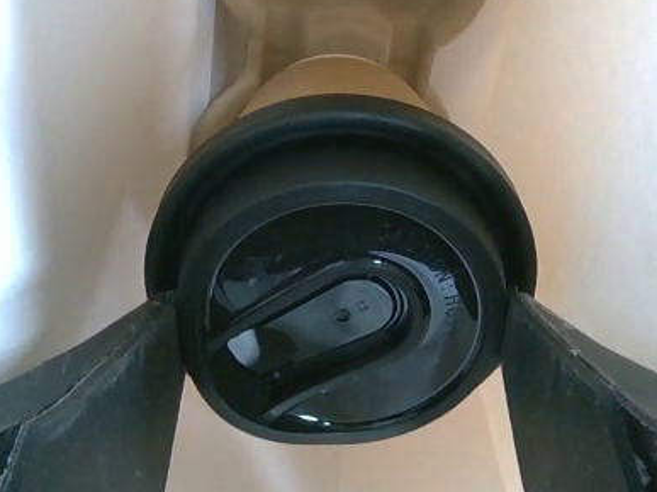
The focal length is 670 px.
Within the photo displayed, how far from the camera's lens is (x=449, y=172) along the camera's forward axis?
0.443ft

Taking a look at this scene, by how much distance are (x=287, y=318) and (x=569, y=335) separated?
0.06 metres

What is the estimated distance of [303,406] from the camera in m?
0.15

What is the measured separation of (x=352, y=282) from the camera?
0.14 meters

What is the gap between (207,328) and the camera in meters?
0.14

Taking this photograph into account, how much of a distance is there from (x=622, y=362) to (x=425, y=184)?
0.05 metres

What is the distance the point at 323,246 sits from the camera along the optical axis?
5.18 inches

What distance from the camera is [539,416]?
11.8 cm

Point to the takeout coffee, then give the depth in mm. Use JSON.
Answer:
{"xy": [340, 267], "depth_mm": 132}

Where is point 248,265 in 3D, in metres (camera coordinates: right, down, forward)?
(-0.016, 0.004, 0.134)

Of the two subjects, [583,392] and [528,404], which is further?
[528,404]

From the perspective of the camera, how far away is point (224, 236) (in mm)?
128

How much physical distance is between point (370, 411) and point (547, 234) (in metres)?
0.07

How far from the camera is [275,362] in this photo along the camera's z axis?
14.7 centimetres

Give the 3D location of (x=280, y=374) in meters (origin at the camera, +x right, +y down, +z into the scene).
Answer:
(-0.010, 0.028, 0.148)

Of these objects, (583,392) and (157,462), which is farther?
(157,462)

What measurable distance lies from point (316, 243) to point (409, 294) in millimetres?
22
